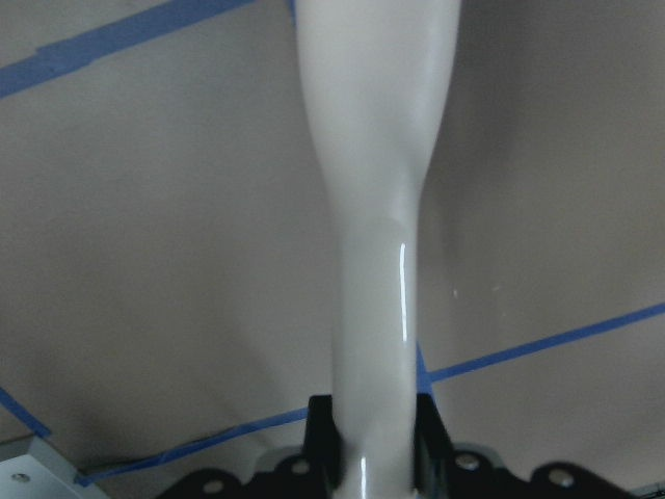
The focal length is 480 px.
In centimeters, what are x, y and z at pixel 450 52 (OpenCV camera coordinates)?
(2.5, -4.4, 10.8)

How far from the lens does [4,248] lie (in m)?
0.229

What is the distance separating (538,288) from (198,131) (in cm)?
21.2

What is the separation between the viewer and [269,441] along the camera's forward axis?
33.9cm

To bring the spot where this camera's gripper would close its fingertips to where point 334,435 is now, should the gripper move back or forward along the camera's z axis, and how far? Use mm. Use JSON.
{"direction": "back", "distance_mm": 28}

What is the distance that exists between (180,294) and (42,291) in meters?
0.068

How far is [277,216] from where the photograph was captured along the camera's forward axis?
23.8 centimetres

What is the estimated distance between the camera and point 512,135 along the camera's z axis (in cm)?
23.0

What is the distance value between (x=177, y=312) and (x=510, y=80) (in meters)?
0.205

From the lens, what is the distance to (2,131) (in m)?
0.198

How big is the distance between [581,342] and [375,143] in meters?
0.282

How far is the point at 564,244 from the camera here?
0.272 m

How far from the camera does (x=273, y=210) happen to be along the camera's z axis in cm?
23.6

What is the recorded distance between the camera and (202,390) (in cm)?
30.1

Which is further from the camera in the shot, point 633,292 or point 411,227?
point 633,292

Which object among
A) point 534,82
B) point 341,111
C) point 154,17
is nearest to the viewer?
point 341,111

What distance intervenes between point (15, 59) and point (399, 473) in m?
0.201

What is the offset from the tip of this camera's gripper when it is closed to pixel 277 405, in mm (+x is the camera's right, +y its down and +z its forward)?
(-51, 46, 159)

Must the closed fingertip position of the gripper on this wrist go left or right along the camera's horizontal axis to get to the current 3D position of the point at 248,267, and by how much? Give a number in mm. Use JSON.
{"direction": "left", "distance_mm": 58}

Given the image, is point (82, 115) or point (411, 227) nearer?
point (411, 227)

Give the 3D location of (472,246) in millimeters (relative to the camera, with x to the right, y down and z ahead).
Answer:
(74, 0, 265)

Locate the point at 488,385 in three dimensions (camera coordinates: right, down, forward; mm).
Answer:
(105, 98, 337)

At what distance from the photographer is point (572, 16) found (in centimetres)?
20.2

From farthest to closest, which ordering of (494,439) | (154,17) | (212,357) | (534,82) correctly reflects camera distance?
(494,439), (212,357), (534,82), (154,17)

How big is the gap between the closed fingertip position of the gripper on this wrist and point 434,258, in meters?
0.126

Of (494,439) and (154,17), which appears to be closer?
(154,17)

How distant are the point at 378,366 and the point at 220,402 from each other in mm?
223
